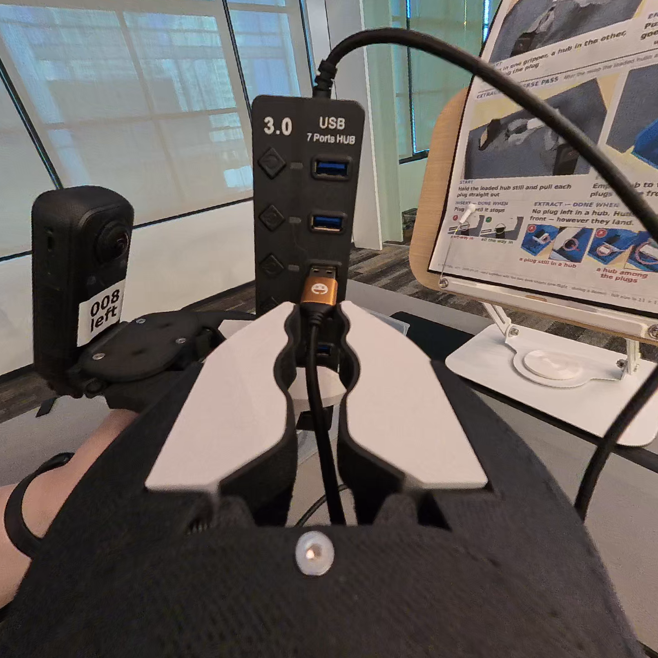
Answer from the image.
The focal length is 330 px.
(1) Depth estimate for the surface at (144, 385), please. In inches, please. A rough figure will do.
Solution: 6 in.
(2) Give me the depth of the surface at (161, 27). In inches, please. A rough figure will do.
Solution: 88 in.
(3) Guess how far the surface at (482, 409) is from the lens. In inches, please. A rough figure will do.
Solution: 3 in.
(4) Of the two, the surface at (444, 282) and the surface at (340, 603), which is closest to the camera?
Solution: The surface at (340, 603).
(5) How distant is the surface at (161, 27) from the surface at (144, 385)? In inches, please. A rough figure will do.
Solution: 125 in.
